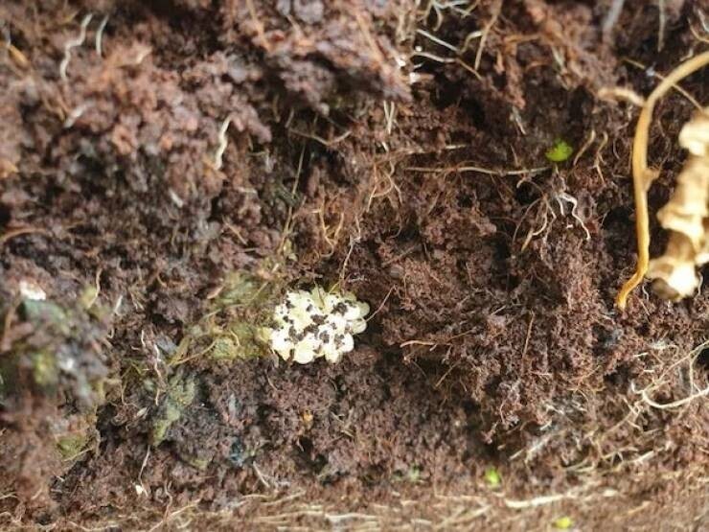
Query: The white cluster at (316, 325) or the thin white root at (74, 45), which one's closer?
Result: Going with the thin white root.
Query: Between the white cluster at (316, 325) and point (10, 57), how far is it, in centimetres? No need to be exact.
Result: 7 cm
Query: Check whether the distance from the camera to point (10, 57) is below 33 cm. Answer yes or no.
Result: Yes.
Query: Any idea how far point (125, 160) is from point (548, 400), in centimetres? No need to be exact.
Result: approx 9 cm
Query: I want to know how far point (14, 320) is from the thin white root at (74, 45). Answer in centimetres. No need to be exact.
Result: Just about 4 cm.
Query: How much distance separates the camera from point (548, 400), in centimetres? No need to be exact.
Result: It's roughly 18 cm from the lens.
